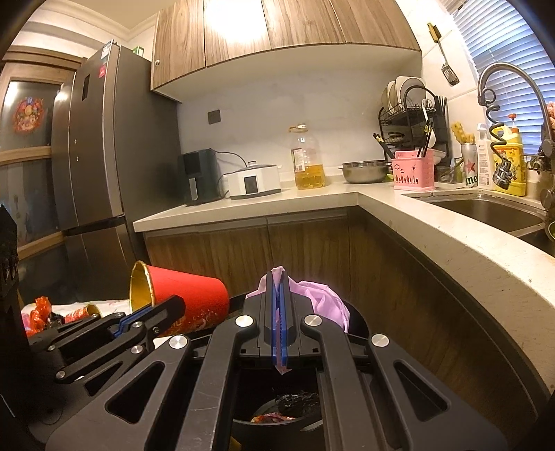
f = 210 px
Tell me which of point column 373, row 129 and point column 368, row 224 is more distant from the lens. point column 373, row 129
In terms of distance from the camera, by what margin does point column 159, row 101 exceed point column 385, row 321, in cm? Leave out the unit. 51.0
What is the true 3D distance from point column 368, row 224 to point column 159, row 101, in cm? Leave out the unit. 136.4
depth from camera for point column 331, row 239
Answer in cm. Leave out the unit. 78.6
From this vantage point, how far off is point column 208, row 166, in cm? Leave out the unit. 115.3
